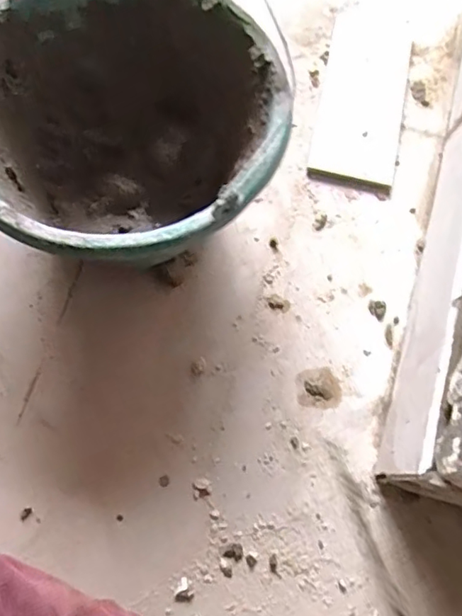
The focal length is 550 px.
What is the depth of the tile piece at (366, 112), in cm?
65.3
